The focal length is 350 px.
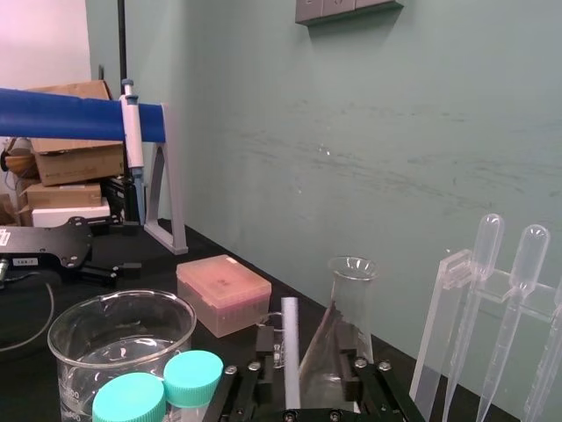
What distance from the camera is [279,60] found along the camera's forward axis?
92.2cm

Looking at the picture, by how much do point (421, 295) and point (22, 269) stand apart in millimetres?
653

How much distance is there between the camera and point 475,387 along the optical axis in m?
0.609

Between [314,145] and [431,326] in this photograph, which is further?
[314,145]

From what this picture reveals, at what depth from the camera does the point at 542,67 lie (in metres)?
0.505

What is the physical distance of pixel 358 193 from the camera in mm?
780

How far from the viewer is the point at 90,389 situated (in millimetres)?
207

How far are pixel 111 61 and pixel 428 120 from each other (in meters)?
2.080

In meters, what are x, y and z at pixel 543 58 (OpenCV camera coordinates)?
(0.380, -0.232, 0.503)

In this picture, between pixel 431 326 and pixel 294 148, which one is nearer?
pixel 431 326

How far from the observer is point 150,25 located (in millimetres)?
1518

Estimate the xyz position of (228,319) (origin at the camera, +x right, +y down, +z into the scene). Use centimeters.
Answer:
(-6.9, 12.8, 42.8)

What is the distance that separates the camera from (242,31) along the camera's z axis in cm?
102.9

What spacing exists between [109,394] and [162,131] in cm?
54.8

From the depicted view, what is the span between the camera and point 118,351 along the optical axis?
0.904 ft

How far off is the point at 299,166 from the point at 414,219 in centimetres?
34.6

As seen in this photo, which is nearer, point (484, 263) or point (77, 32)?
point (484, 263)

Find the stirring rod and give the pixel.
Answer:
(290, 352)
